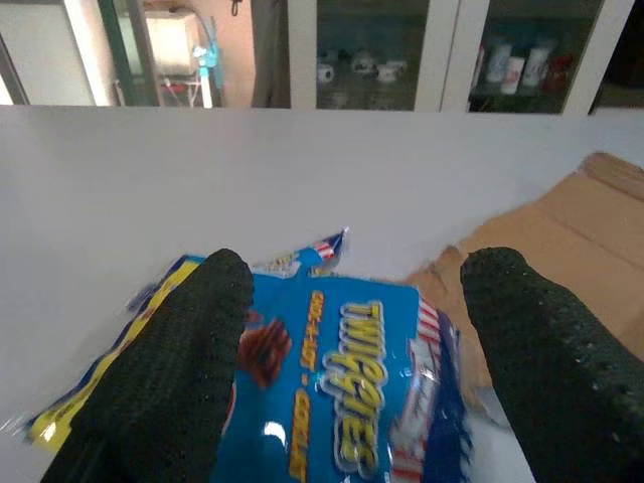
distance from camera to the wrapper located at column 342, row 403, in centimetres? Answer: 15
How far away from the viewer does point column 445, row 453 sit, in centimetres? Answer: 14
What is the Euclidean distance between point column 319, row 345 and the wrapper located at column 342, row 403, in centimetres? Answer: 3
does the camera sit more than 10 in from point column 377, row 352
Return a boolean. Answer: False
